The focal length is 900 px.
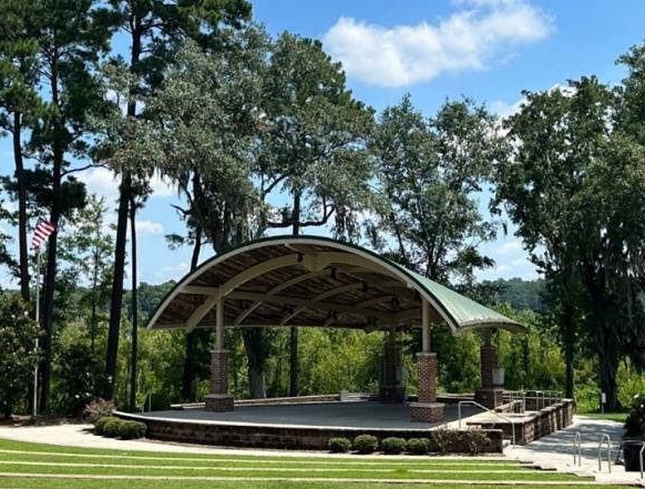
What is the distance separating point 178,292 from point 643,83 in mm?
17079

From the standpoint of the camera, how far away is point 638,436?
74.1 ft

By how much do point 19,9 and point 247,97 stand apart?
10.6 metres

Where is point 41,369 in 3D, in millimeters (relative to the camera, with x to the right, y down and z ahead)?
(-11299, 4991, 36568)

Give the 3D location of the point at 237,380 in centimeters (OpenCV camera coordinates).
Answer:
(-483, 769, 5180)

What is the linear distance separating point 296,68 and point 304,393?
22484 mm

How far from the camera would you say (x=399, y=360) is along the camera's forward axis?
37480mm

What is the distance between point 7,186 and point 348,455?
2291 centimetres

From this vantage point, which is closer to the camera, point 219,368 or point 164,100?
point 219,368

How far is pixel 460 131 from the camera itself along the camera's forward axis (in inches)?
1739

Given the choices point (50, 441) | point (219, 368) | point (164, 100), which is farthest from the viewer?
point (164, 100)

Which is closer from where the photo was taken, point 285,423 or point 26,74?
point 285,423

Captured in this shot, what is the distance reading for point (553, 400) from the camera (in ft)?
112

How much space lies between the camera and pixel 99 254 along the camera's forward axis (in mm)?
49853

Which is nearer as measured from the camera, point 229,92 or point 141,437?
point 141,437

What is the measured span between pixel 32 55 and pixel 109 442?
64.3ft

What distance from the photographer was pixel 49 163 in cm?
3830

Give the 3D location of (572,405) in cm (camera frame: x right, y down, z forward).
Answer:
(976, 623, 3568)

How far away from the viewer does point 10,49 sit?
1449 inches

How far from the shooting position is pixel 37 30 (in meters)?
38.9

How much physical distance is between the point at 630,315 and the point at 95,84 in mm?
25159

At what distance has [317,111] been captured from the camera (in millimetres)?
38973

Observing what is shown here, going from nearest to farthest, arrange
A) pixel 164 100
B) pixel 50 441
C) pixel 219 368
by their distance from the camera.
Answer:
pixel 50 441
pixel 219 368
pixel 164 100
